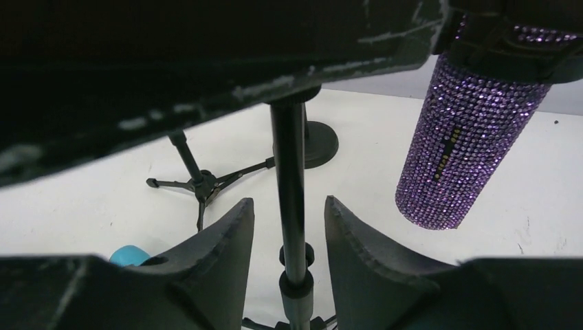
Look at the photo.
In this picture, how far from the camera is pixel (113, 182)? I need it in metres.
0.508m
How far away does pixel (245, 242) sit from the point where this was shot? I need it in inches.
4.4in
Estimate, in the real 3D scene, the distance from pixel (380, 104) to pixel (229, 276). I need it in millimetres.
534mm
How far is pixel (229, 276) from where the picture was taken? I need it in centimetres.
8.4cm
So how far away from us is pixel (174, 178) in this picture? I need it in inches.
19.4in
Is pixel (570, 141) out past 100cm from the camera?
No
